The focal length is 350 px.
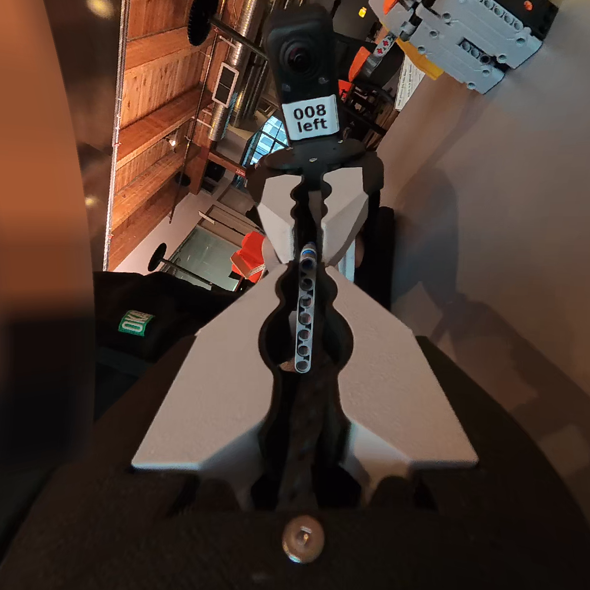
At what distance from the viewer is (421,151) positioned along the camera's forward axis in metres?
0.36

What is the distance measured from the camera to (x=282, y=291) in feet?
0.38

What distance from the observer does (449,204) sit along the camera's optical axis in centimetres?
23.6

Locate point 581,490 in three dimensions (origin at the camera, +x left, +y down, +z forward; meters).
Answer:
(-0.072, 0.050, 0.085)

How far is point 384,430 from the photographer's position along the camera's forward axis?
69 millimetres

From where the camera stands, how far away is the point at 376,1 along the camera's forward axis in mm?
251

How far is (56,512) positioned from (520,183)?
21.0 cm

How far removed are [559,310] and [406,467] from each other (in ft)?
0.30

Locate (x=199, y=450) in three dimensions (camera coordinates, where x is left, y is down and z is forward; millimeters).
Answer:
(18, 30, 67)

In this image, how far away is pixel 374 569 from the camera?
0.153 feet

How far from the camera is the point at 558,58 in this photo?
19.5cm

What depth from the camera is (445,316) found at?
177 millimetres

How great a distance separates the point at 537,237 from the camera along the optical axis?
14.2cm

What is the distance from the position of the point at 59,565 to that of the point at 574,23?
313 millimetres

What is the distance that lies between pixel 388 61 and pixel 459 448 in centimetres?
211.2

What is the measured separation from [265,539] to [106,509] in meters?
0.03

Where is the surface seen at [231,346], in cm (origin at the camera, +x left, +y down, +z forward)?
(1.6, 1.4, 9.2)
